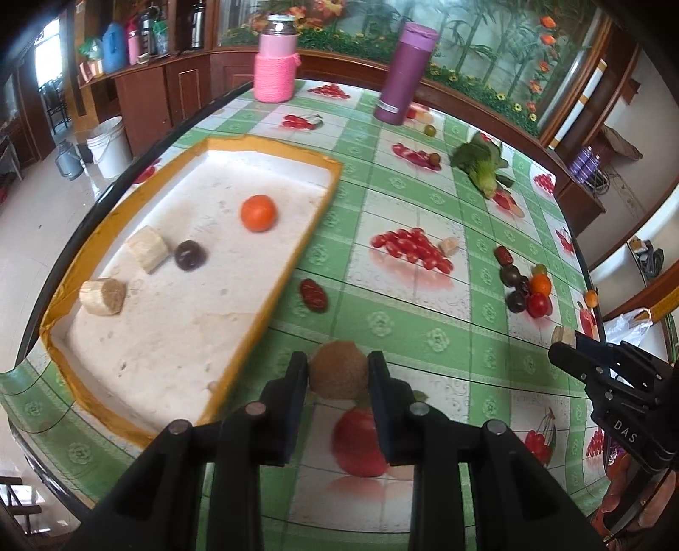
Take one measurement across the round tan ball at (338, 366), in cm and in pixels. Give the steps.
Actual size ≈ 2.7 cm
Edges: (338, 340), (338, 399)
Apparent size = 399 − 340 = 59 px
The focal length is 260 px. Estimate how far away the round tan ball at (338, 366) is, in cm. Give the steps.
Distance from the camera = focal length × actual size ÷ apparent size = 260 × 2.7 ÷ 59 = 11.9 cm
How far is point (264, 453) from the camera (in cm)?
6.2
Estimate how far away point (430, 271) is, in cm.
25.6
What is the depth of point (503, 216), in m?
0.351
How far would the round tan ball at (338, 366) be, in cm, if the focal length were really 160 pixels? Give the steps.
Distance from the camera = focal length × actual size ÷ apparent size = 160 × 2.7 ÷ 59 = 7.3 cm
